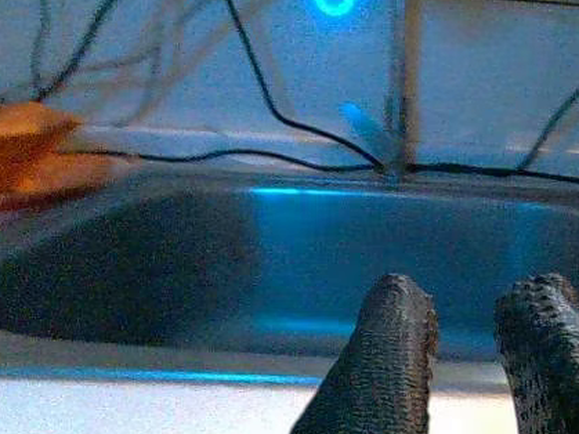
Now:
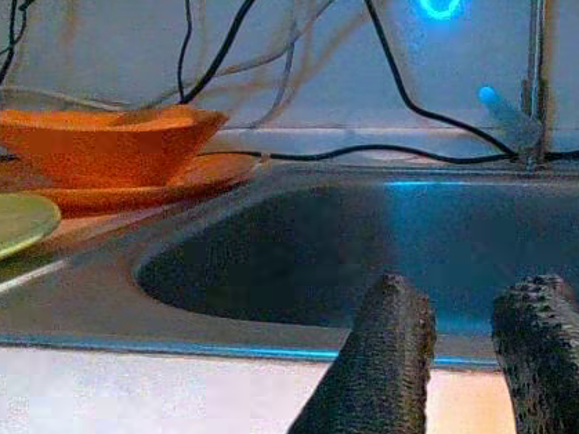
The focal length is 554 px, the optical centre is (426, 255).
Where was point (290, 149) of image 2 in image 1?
[160, 151]
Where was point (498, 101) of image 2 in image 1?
[362, 114]
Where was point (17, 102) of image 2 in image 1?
out of view
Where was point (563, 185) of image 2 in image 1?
[420, 196]
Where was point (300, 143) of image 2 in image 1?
[169, 144]
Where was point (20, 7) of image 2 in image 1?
out of view
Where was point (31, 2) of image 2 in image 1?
out of view
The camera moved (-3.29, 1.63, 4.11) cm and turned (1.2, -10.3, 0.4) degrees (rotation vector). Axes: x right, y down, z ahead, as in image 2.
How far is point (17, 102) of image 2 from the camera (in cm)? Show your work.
Match in image 1: out of view, so can't triangulate
Estimated depth ≈ 64.7 cm
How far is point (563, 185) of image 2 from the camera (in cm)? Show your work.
Match in image 1: (420, 196)
Lens distortion: small
With the camera's turn undone = (420, 196) rotated by (-1.2, 10.3, -0.4) degrees = (520, 207)
Shift in x = 520 − 563 = -43 px
Pixels from centre = 520 − 426 = 94 px
Depth = (focal length × move right − pixels from centre × move ahead) / shift = (554 × (-3.29) − 94 × 4.11) / (-43) = (-1822.66 − 386.34) / (-43) = -2209 / (-43) = 51.4 cm
